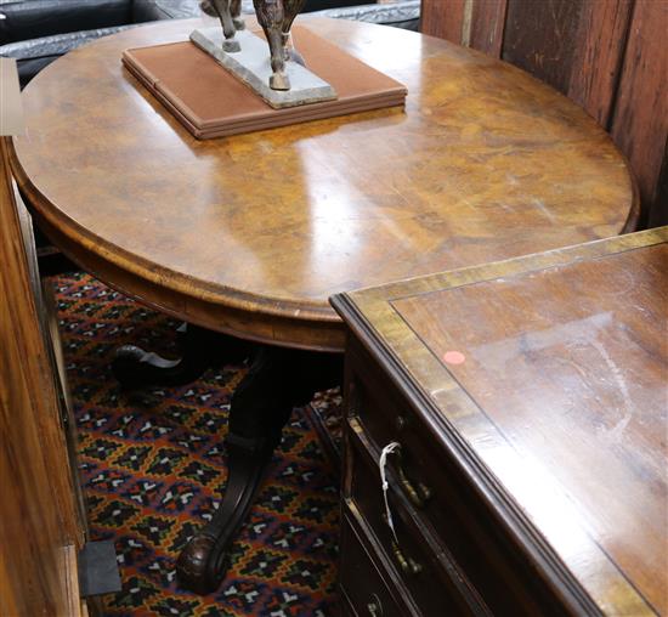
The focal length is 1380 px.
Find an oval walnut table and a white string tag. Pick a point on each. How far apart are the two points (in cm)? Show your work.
Oval walnut table: at (304, 208), depth: about 207.7 cm
White string tag: at (385, 484), depth: about 170.5 cm
Offset in the image plane: about 38.3 cm
Depth offset = 207.7 - 170.5 = 37.2 cm
Distance = sqrt(offset in the image plane^2 + depth offset^2) = sqrt(38.3^2 + 37.2^2) = 53.4 cm
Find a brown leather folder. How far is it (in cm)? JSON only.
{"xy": [239, 103], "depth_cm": 233.0}
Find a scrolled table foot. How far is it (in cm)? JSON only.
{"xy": [252, 449], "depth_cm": 249.3}
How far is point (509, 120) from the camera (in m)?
2.345
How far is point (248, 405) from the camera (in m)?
2.450
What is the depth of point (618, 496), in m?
1.531
